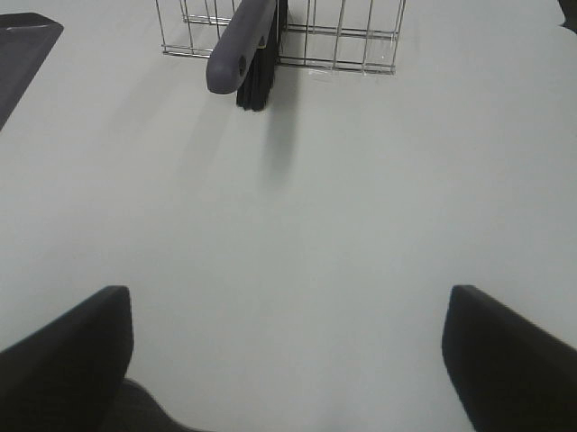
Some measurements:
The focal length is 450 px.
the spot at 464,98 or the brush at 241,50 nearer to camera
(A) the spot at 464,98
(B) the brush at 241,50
B
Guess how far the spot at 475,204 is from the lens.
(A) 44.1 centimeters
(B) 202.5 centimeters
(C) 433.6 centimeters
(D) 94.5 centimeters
A
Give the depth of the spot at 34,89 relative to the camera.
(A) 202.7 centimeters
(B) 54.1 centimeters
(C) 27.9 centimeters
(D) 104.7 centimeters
B
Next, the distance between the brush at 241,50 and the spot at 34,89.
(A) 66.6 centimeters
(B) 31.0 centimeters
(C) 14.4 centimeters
B
